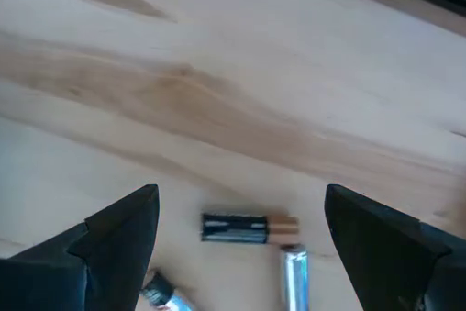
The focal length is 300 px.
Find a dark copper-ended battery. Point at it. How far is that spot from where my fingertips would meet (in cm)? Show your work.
Where the fingertips would meet: pixel (241, 198), depth ~ 10.9 cm
Dark copper-ended battery: pixel (240, 228), depth ~ 14.7 cm
Forward = object depth - fingertip depth = 14.7 - 10.9 = 3.8 cm
Right of the fingertips ~ 0.3 cm
Down from the fingertips ~ 2.1 cm
Total distance = sqrt(forward**2 + right**2 + down**2) = sqrt(3.8**2 + 0.3**2 + 2.1**2) = 4.4 cm
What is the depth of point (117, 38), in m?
0.13
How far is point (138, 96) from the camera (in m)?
0.14
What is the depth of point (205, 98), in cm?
13.9
